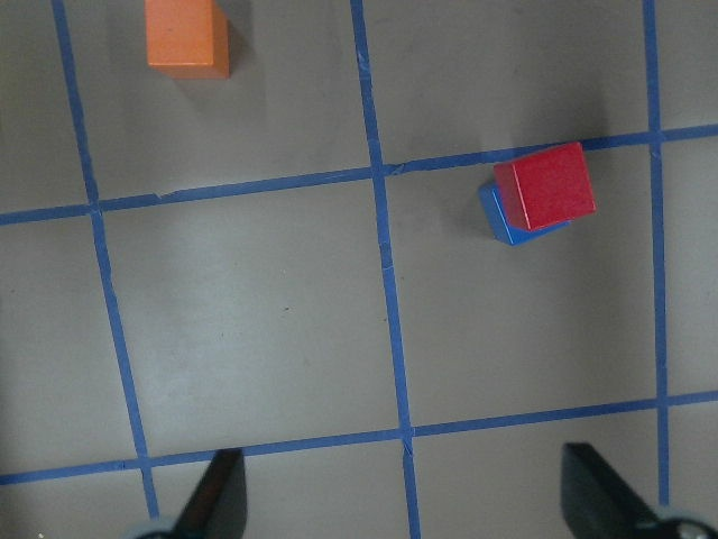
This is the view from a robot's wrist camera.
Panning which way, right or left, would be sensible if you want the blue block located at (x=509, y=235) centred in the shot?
Right
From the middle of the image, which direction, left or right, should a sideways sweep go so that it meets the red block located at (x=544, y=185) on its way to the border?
Right
